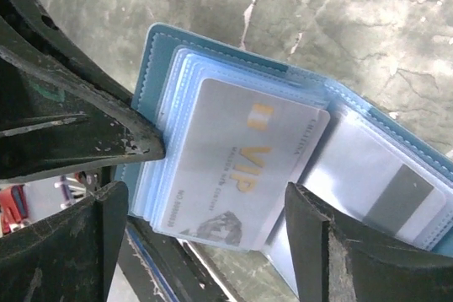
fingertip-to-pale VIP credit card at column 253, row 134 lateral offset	right 0.020 meters
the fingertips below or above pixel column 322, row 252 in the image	above
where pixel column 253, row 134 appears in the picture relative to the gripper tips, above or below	above
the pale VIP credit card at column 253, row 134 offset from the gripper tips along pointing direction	0.018 meters
